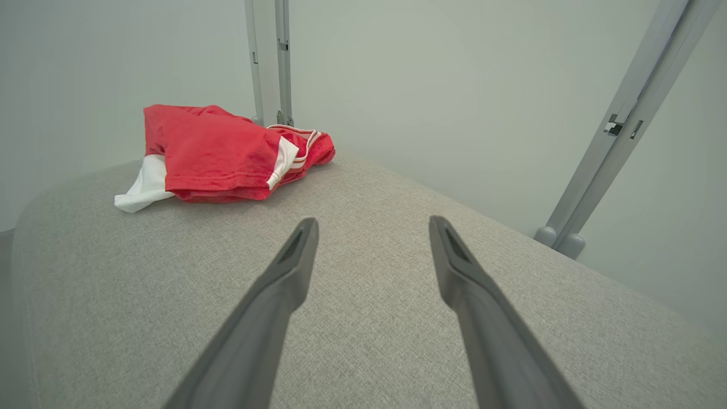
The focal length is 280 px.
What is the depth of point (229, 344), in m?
0.059
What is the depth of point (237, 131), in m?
0.337
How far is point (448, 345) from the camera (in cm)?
21.8
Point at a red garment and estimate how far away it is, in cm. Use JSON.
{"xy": [223, 152], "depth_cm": 32.5}
